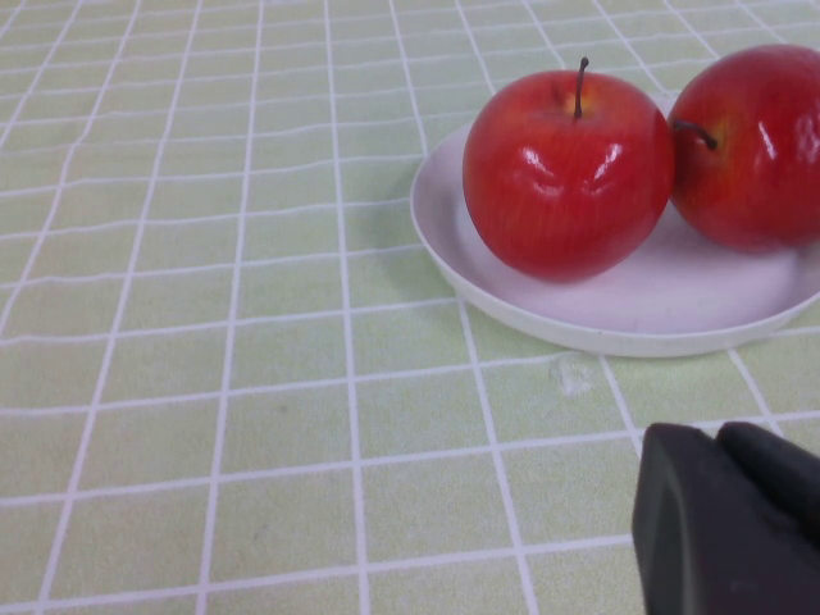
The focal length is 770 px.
Suppose two copies of the apples slid sideways at the same speed in opposite directions. Which way, right or left, is the one that exits the photo last going?
(1) left (2) right
Answer: (1)
If the white plate seen at <639, 315> gets towed away from the middle of the image, which side goes first, right or left?
(1) right (2) left
Answer: (1)
Suppose the apples and a cup placed at the exact middle of the image trade positions. Which way does the cup travel, left or right?
(1) left (2) right
Answer: (2)
